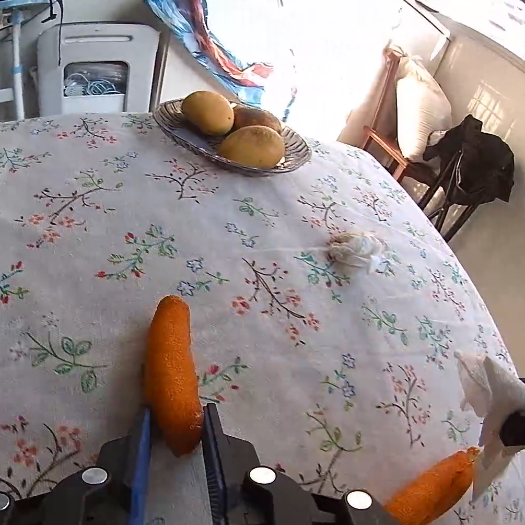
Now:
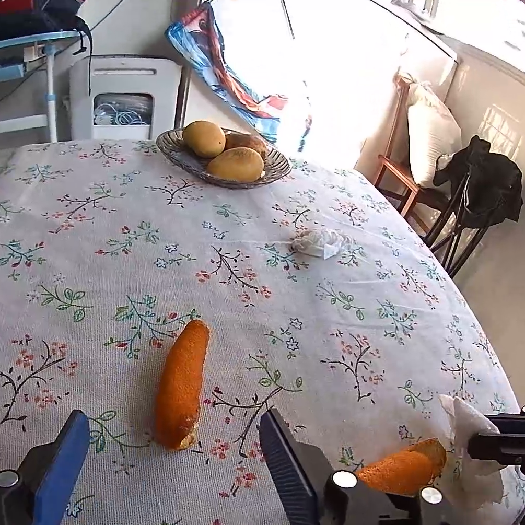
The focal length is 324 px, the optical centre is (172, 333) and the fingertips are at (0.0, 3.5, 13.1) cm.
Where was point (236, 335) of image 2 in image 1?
[291, 388]
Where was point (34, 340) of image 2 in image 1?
[32, 424]
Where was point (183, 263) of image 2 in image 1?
[214, 287]
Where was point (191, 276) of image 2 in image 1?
[226, 306]
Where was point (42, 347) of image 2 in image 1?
[45, 435]
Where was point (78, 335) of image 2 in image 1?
[93, 413]
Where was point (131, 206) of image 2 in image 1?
[132, 203]
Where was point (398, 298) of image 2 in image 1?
[432, 311]
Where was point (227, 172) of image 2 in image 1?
[246, 157]
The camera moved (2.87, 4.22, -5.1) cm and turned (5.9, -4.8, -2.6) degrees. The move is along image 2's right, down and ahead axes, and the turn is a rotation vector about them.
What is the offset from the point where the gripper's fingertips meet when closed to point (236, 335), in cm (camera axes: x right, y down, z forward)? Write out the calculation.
Same point in image 1: (291, 388)
Lens distortion: small
Without the rotation = (291, 388) rotated by (-5.9, 4.8, 2.6) degrees = (323, 432)
Parallax in y = 432 - 335 = 97 px
Pixels from centre = 432 - 333 = 99 px
Depth = (focal length × move down - pixels from centre × move ahead) / parallax = (324 × 4.22 - 99 × (-5.1)) / 97 = (1367.28 - (-504.9)) / 97 = 1872.18 / 97 = 19.3 cm
Right of the camera = (x - centre x) × depth / focal length = (236 - 172) × 19.3 / 324 = 3.8 cm
Down from the camera = (y - centre y) × depth / focal length = (335 - 333) × 19.3 / 324 = 0.1 cm
Offset = (right, down, depth) - fingertips = (3.8, 0.1, 19.3) - (0.0, 3.5, 13.1) = (3.8, -3.4, 6.2) cm
Between the fingers? no
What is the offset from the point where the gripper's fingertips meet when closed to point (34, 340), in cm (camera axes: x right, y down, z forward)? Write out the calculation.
Same point in image 1: (32, 424)
Lens distortion: large, but it mostly cancels out here
Without the rotation = (32, 424) rotated by (-5.9, 4.8, 2.6) degrees = (54, 452)
Parallax in y = 452 - 340 = 112 px
Pixels from centre = 452 - 333 = 119 px
Depth = (focal length × move down - pixels from centre × move ahead) / parallax = (324 × 4.22 - 119 × (-5.1)) / 112 = (1367.28 - (-606.9)) / 112 = 1974.18 / 112 = 17.6 cm
Right of the camera ≈ -8.1 cm
Down from the camera ≈ 0.4 cm
Offset = (right, down, depth) - fingertips = (-8.1, 0.4, 17.6) - (0.0, 3.5, 13.1) = (-8.1, -3.1, 4.5) cm
Between the fingers? no
